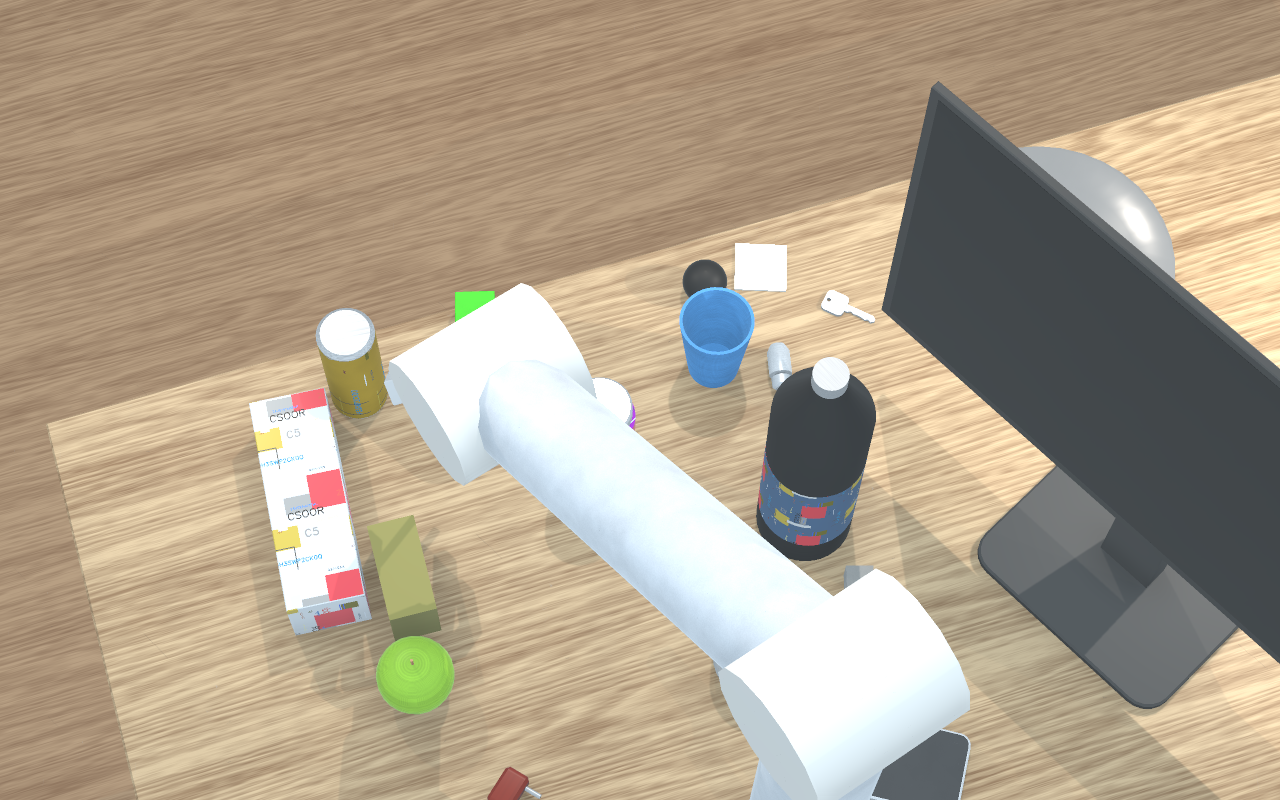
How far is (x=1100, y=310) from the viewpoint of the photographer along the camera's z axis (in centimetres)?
183.6

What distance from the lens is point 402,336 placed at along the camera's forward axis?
2251mm

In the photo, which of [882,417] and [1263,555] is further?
[882,417]

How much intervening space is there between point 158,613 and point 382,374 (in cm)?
29.7

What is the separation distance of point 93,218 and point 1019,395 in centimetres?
145.4

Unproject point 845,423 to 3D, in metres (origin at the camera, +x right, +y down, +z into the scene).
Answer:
(0.168, 0.019, 1.928)

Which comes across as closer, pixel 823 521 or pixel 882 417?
pixel 823 521

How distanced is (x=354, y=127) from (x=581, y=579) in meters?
1.133

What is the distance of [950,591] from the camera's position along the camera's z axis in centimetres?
214.9

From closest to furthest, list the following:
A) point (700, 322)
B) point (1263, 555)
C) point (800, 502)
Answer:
point (1263, 555), point (800, 502), point (700, 322)

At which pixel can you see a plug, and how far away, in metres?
(779, 363), 2.219 metres

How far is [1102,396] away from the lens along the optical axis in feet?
6.335

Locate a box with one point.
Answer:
[309, 512]

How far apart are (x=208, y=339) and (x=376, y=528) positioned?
0.940 m

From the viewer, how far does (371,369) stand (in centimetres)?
213.5

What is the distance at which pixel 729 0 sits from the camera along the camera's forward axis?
3.190 metres

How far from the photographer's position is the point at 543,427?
1.648 metres

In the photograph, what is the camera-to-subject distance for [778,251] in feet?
7.513

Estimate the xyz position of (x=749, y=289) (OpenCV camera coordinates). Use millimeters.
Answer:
(106, -107, 2273)
